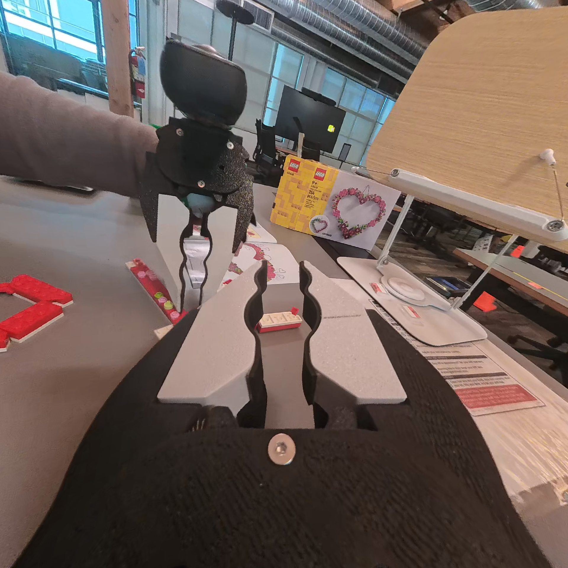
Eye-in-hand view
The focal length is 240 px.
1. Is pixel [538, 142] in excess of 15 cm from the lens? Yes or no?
yes
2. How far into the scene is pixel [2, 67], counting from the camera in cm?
roughly 280.2 cm
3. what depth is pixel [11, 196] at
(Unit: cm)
roughly 32.3 cm
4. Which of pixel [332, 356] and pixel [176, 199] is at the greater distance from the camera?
pixel [176, 199]
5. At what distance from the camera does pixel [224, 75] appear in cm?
roughly 12.5 cm
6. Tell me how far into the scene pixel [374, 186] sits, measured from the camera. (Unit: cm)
roughly 48.3 cm
